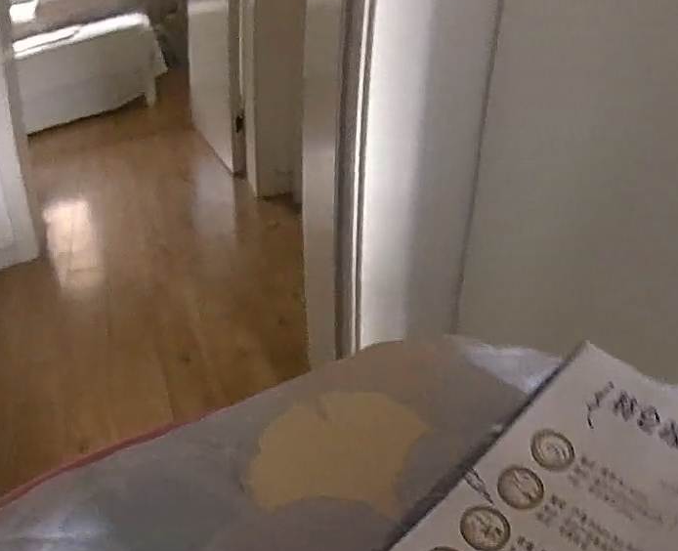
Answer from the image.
The distance between the lens and point (515, 215) is 846 mm.
Comparing how far point (587, 258) and point (19, 188) are from the camera, the nearer is point (587, 258).
The z-distance from the camera to point (316, 528) is 153 mm.
From the lens, point (402, 419) is about 182 mm away.
The segment joining point (587, 258) and point (19, 188) has a length of 1800 mm.
The Euclidean distance from point (419, 538) to point (299, 488) measures 58 mm.
